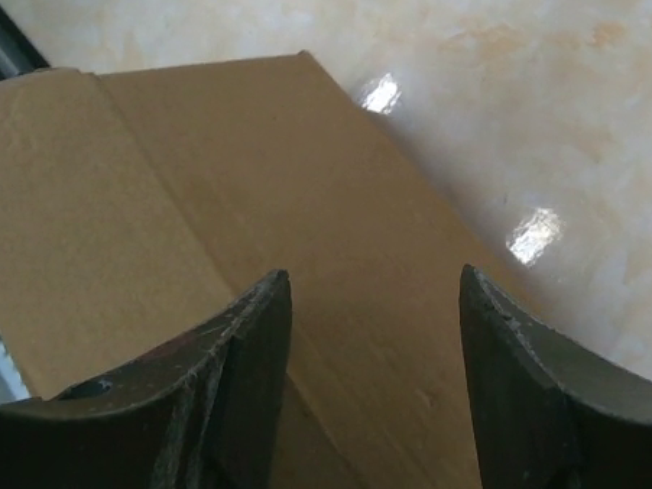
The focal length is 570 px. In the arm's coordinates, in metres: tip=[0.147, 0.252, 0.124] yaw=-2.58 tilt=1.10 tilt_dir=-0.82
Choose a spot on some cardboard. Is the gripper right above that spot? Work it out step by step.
Cardboard: pixel (116, 206)
Spot straight below the gripper: (422, 289)
Error right in the picture ≈ -0.070 m
Error up in the picture ≈ 0.020 m
Picture right, in the arm's axes = (cos(yaw), sin(yaw)) = (cos(-2.58), sin(-2.58)) = (-0.846, -0.533)
Picture up, in the arm's axes = (-sin(yaw), cos(yaw)) = (0.533, -0.846)
Move = error right × picture right + error up × picture up = -0.070 × (-0.846, -0.533) + 0.020 × (0.533, -0.846) = (0.070, 0.020) m
New position = tip + move = (0.147, 0.252) + (0.070, 0.020) = (0.217, 0.272) m
Distance to move = √(0.070² + 0.020²) = 0.073 m
Lined up (within 0.02 m)? 0.073 ≥ 0.02, so no
